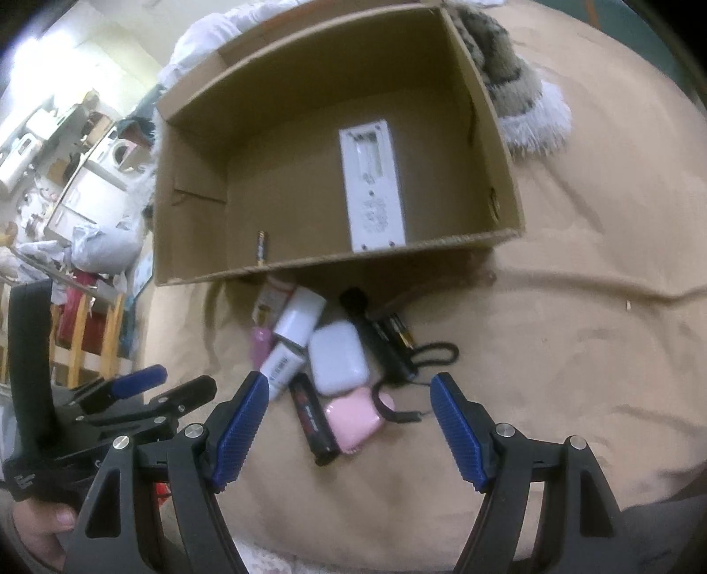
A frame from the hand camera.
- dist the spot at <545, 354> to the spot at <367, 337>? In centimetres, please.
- Straight line: 13.1 centimetres.
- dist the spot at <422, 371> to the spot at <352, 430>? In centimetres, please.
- Straight line: 6.4 centimetres.
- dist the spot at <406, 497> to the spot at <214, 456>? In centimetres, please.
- Straight line: 15.1 centimetres.
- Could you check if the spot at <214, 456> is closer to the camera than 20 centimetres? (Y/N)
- Y
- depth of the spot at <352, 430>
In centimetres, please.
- 17.3 centimetres.
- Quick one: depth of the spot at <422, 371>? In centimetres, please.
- Roughly 18.3 centimetres.
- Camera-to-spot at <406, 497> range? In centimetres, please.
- Roughly 15.5 centimetres.
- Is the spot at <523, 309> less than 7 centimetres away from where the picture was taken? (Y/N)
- N
